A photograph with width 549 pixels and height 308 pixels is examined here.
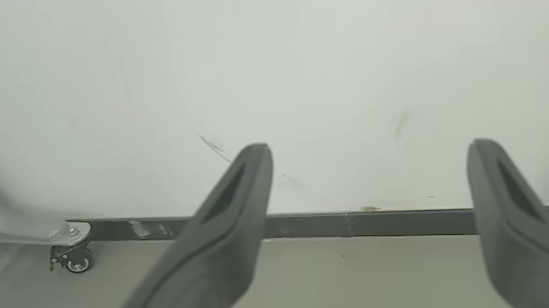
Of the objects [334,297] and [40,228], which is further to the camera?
[40,228]

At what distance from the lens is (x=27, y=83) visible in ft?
2.37

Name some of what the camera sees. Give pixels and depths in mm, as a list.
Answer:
- small caster (74, 260): 837 mm

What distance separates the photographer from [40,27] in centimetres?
65.1

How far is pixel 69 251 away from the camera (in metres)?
0.83

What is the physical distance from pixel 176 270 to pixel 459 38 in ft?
1.54

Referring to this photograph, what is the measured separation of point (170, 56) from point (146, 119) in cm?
11.6

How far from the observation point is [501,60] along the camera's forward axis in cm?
48.3

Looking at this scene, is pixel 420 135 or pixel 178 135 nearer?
pixel 420 135

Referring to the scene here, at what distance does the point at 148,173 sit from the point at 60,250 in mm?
204

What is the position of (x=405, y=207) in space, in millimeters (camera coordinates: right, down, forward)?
(175, 72, 654)

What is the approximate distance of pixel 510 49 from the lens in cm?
47.3

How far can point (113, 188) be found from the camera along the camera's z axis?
80.7 cm

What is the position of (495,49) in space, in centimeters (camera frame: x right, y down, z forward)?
(22.3, -10.6, 47.9)

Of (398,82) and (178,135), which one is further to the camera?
(178,135)

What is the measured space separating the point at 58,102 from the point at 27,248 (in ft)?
1.19

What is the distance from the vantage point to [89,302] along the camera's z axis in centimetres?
78.7

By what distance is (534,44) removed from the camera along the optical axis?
46.2cm
